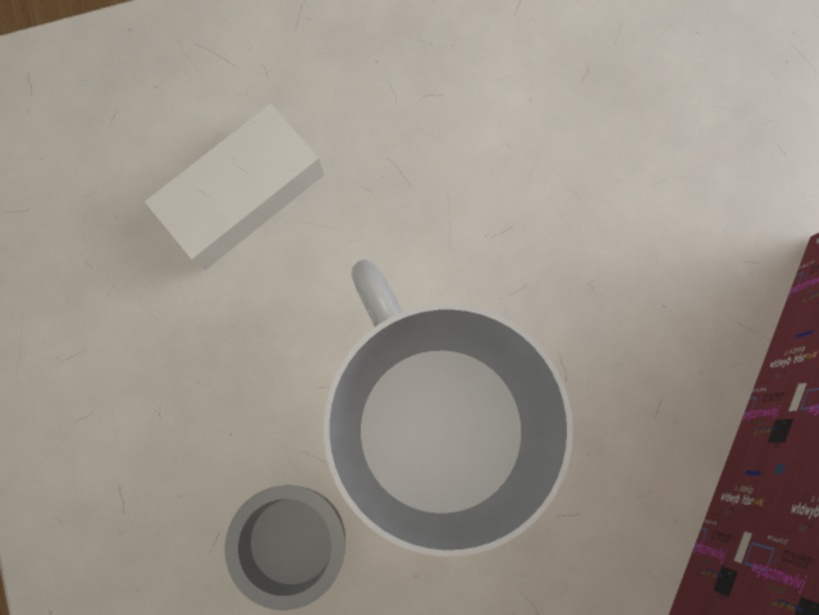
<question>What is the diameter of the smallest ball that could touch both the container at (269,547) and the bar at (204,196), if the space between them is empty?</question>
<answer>9.2 cm</answer>
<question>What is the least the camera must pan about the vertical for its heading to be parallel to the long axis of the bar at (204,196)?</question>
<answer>51 degrees</answer>
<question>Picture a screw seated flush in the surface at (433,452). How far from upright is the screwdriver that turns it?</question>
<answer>0 degrees</answer>
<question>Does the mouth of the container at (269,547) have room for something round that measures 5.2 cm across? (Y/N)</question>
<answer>N</answer>
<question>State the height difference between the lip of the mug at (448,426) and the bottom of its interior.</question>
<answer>6.2 cm</answer>
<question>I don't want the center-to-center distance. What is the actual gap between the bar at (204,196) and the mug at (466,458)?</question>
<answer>4.9 cm</answer>
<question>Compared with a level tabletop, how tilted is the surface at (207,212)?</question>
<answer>0 degrees</answer>
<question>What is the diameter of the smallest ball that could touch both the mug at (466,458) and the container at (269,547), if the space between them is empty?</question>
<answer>1.2 cm</answer>
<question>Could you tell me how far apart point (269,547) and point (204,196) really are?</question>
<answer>13.8 cm</answer>
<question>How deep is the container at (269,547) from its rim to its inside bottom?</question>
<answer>1.7 cm</answer>
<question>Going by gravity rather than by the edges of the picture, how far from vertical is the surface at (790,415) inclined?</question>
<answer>0 degrees</answer>
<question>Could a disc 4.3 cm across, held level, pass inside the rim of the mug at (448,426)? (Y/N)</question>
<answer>Y</answer>
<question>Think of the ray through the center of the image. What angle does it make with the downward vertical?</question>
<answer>10 degrees</answer>
